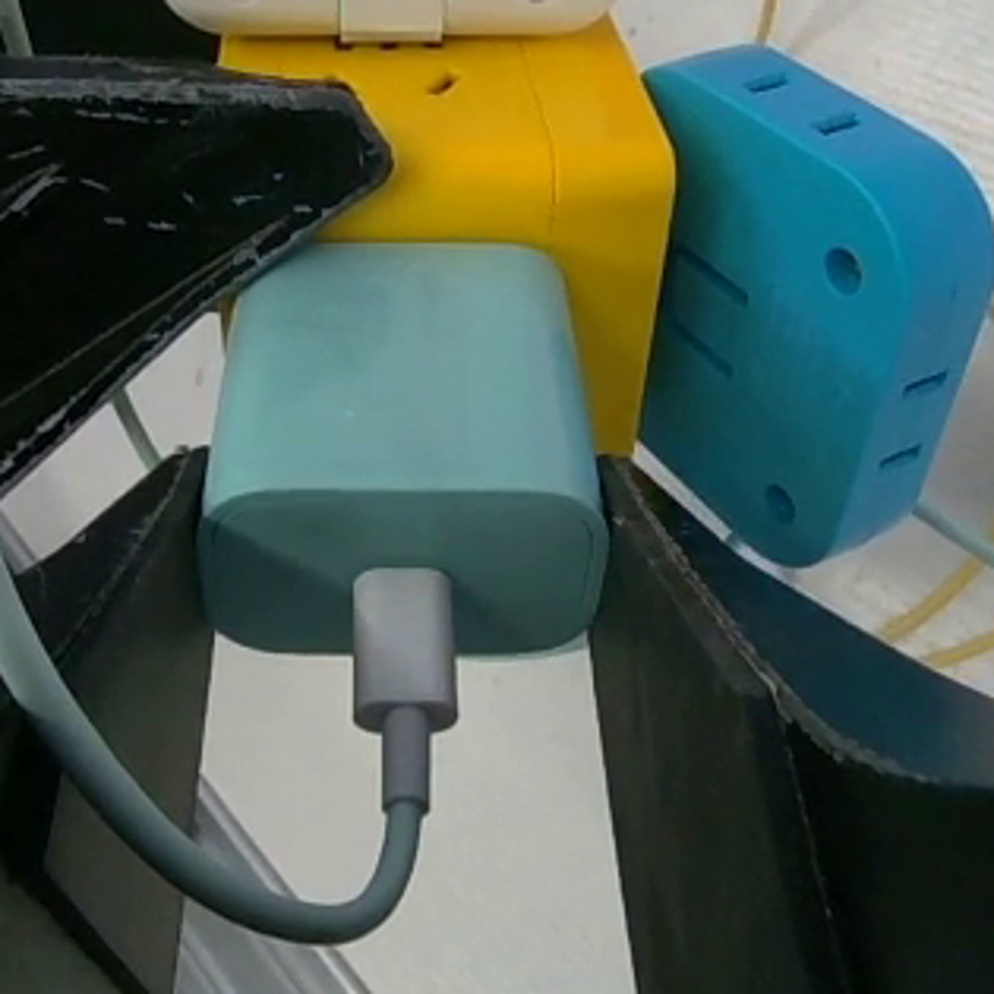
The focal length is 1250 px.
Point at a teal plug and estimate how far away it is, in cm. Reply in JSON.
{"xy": [399, 430], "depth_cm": 13.0}
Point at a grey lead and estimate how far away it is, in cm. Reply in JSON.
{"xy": [399, 680], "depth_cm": 12.1}
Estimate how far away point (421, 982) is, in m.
0.360
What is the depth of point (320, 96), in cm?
13.8
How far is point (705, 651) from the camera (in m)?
0.088
